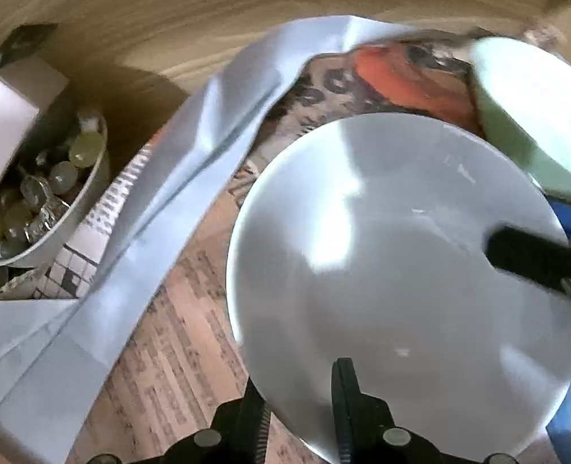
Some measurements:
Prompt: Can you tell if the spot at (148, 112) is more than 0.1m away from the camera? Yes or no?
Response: yes

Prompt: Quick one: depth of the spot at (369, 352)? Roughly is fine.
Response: 0.13m

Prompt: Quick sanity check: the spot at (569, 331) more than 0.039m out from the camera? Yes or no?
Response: yes

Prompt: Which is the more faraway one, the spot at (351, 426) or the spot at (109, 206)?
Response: the spot at (109, 206)

